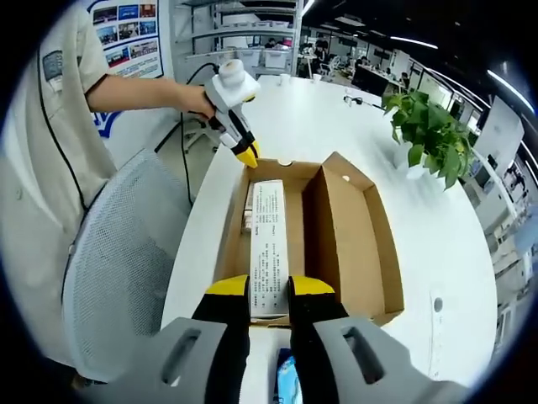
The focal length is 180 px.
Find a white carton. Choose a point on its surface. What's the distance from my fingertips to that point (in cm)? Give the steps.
Where the fingertips would meet: at (284, 271), depth ~ 12.8 cm
White carton: at (269, 245), depth ~ 12.4 cm
Forward = object depth - fingertip depth = 12.4 - 12.8 = -0.4 cm
Right of the fingertips ~ -1.2 cm
Down from the fingertips ~ -2.2 cm
Straight-line distance = sqrt(forward**2 + right**2 + down**2) = sqrt((-0.4)**2 + (-1.2)**2 + (-2.2)**2) = 2.5 cm
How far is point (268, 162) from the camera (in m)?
0.348
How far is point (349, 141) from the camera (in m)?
0.587
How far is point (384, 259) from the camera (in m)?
0.285
